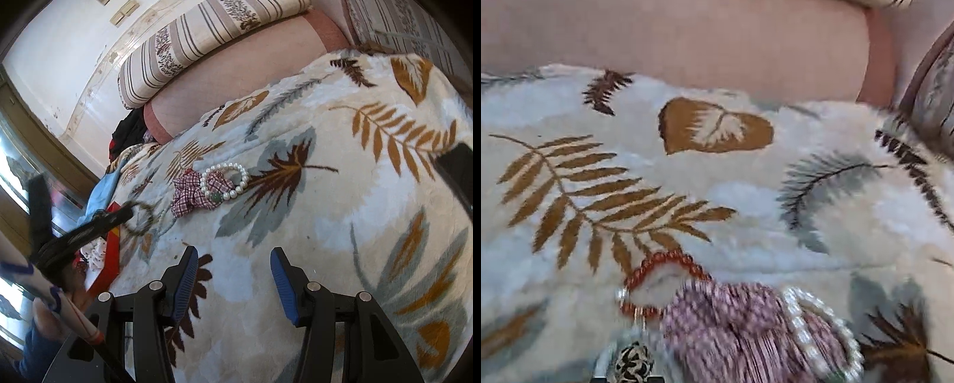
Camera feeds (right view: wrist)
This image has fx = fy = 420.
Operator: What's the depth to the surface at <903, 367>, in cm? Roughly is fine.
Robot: 24
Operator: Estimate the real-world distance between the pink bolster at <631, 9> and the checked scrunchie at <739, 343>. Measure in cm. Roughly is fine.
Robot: 43
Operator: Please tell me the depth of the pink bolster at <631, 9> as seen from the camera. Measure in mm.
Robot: 476
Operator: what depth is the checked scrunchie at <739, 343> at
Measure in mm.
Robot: 189
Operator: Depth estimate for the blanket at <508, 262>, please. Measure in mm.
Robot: 205
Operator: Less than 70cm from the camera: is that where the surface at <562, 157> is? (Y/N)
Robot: Y
